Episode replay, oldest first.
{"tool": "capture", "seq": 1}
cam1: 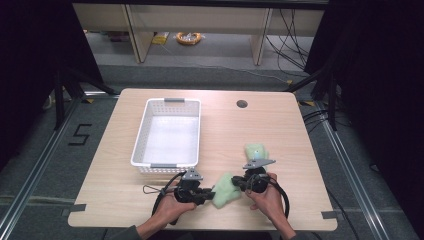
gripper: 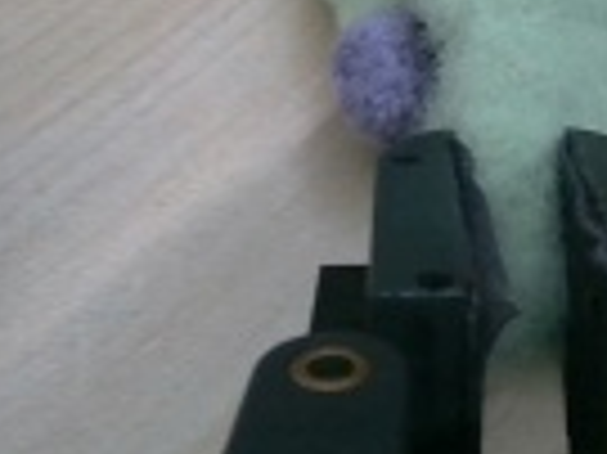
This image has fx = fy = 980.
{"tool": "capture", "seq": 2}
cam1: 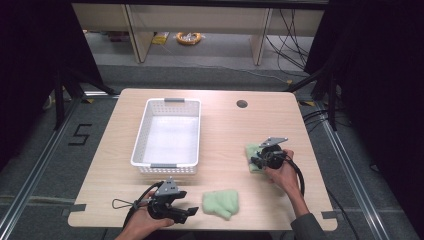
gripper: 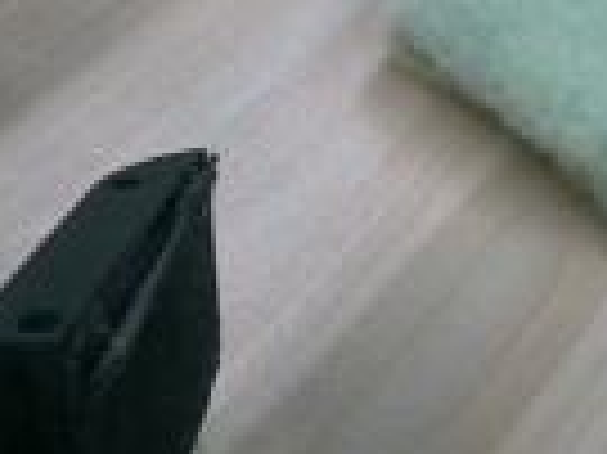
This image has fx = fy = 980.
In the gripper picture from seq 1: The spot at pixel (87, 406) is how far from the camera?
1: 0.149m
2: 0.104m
2
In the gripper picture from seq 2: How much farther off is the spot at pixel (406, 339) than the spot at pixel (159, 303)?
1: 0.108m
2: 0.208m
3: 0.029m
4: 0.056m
4
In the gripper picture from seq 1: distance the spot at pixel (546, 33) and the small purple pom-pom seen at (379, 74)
0.018m
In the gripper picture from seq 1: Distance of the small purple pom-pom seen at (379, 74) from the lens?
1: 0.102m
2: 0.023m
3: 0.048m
1
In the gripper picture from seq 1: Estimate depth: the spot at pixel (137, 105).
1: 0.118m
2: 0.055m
1
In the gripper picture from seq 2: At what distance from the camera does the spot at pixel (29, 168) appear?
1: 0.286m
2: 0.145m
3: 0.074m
2
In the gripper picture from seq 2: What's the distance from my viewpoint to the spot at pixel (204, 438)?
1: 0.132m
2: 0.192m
1
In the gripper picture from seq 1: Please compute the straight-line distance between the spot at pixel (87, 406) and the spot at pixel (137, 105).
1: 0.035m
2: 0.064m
1
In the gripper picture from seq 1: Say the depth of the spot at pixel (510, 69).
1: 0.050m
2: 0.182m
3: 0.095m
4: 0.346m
3
